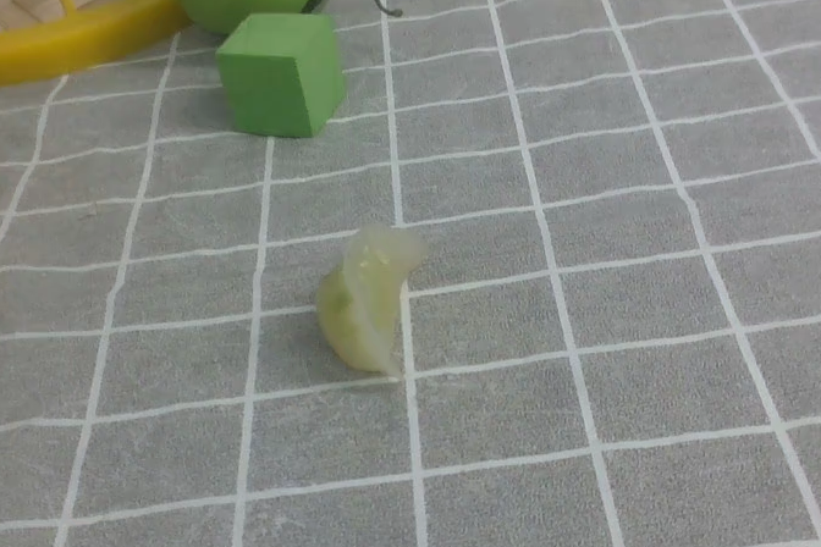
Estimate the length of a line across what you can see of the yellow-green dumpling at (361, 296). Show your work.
Real size ≈ 2.7 cm
Opposite edges: (317, 288), (401, 304)
Size in the image = √((401 − 317)² + (304 − 288)²) = 86 px
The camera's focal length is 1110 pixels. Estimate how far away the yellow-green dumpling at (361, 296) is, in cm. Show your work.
Depth = focal length × real size ÷ size in the image = 1110 × 2.7 ÷ 86 = 34.8 cm
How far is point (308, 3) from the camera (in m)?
0.469
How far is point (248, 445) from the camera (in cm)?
31.8
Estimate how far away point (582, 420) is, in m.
0.307
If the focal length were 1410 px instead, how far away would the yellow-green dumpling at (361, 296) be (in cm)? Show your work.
Depth = focal length × real size ÷ size in the image = 1410 × 2.7 ÷ 86 = 44.3 cm
